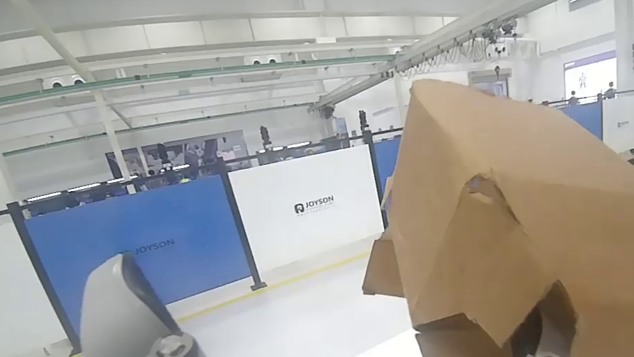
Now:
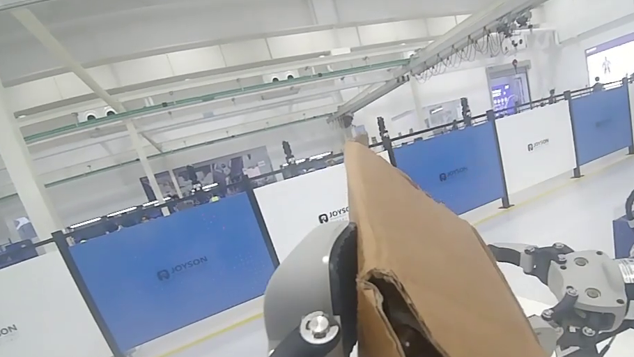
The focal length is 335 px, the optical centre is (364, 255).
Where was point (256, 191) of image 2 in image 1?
[231, 175]
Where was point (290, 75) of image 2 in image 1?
[272, 59]
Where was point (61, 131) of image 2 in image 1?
[24, 97]
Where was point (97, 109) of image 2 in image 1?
[64, 77]
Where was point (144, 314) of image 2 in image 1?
hidden
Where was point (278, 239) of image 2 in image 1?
[250, 227]
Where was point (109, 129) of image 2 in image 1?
[75, 99]
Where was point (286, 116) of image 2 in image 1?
[266, 101]
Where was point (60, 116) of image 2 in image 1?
[24, 81]
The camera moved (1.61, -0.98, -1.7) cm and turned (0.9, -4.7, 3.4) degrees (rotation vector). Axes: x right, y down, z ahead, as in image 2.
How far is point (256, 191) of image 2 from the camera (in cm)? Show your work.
In image 1: (231, 175)
Lens distortion: small
With the camera's turn undone = (231, 175) rotated by (-0.9, 4.7, -3.4) degrees = (258, 190)
Shift in x = 258 − 256 = 2 px, too small to triangulate
Depth by eye ≈ 315.7 cm
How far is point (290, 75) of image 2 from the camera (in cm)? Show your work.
In image 1: (272, 59)
Lens distortion: small
With the camera's turn undone = (272, 59) rotated by (-0.9, 4.7, -3.4) degrees = (291, 75)
Shift in x = 291 − 290 = 1 px, too small to triangulate
Depth by eye ≈ 552.8 cm
